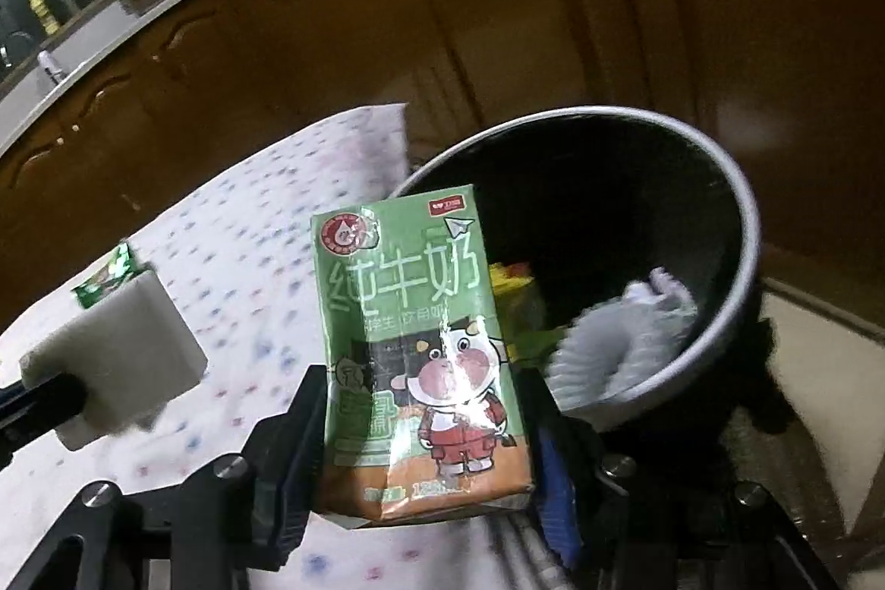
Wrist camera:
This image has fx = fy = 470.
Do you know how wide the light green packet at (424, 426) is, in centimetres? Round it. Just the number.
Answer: 4
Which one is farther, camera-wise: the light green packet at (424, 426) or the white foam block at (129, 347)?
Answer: white foam block
